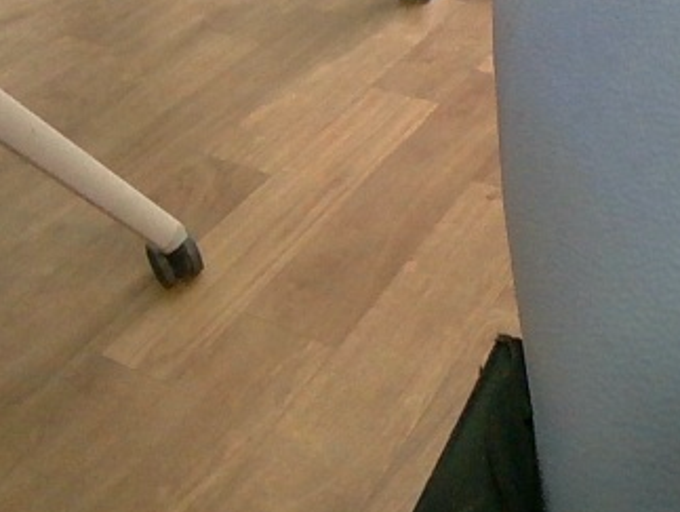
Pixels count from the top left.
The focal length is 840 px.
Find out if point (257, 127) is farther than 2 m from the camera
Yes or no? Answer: no
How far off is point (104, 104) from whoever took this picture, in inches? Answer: about 46.1 in
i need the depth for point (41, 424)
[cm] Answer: about 77.0 cm
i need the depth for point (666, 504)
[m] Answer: about 0.066 m
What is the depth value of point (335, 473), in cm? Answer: about 68.0 cm
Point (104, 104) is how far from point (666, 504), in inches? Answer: about 46.3 in
